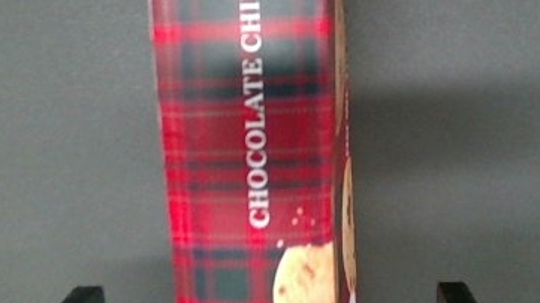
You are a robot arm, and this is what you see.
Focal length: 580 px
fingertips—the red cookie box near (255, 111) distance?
Around 6.4 centimetres
